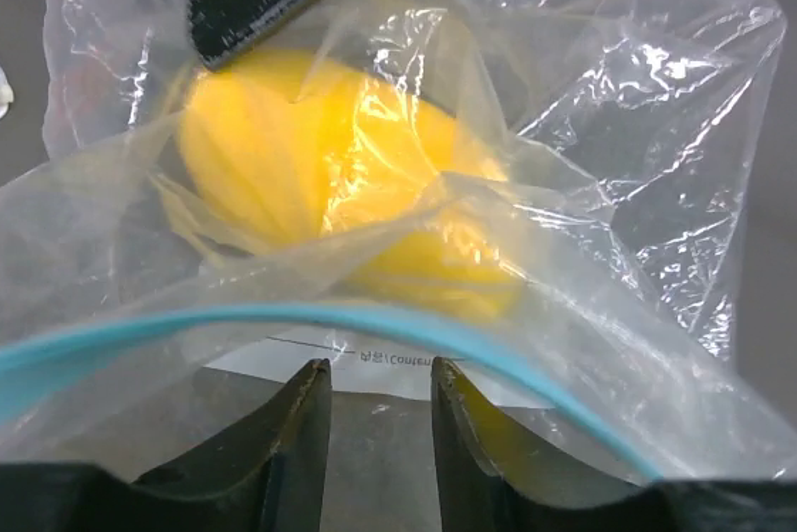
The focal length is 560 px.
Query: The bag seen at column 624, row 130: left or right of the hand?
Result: right
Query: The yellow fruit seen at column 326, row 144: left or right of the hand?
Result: left
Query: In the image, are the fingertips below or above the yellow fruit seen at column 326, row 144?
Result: below
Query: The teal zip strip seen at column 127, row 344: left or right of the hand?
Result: left
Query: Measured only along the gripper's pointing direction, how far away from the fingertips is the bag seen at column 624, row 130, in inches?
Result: roughly 4.4 in
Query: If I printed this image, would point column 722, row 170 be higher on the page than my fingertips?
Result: yes
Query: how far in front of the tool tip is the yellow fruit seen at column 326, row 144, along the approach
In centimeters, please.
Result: roughly 6.0 cm
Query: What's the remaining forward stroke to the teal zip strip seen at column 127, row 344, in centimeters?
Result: roughly 1.6 cm
